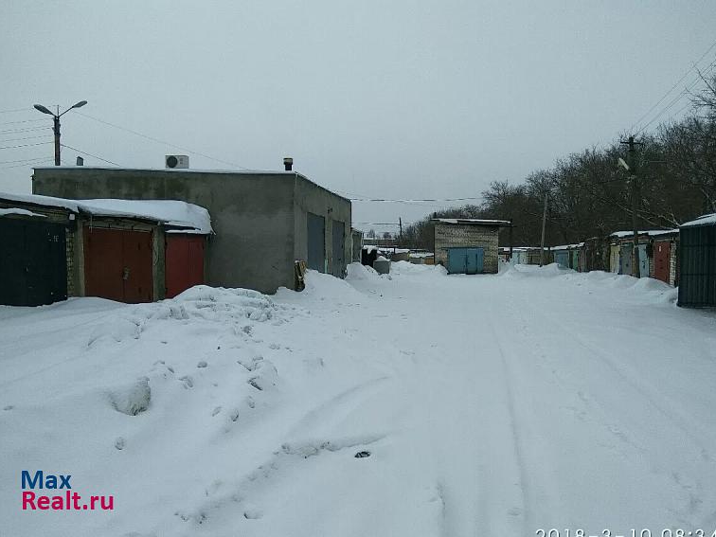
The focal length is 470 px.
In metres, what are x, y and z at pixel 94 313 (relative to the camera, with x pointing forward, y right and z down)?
(8.38, -4.63, 0.78)

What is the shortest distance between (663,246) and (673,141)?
420 inches

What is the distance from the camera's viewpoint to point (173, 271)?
47.2 ft

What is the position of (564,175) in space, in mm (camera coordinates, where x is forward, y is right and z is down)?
(55530, 24269, -10884)

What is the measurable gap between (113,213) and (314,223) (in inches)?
336

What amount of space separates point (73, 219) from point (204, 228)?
518cm

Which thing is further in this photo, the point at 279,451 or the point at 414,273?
the point at 414,273

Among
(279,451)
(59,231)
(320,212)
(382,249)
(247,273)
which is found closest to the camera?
(279,451)

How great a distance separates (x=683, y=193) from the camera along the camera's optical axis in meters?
30.9

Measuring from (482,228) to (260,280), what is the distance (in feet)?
106

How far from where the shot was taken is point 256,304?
9853 millimetres

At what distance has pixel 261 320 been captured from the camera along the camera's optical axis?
29.6 ft

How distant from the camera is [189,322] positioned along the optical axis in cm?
737

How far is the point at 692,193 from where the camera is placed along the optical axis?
29.6m

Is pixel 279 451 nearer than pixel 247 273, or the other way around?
pixel 279 451

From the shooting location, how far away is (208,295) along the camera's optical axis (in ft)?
30.6

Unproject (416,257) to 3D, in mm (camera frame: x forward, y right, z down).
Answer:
(63129, 7741, -1507)

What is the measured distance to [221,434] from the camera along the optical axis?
4201mm

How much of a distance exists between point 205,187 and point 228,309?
27.3 ft

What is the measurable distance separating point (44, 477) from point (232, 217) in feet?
43.2

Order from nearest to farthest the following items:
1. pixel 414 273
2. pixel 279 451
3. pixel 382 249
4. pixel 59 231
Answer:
pixel 279 451 → pixel 59 231 → pixel 414 273 → pixel 382 249

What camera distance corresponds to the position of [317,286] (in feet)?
52.0
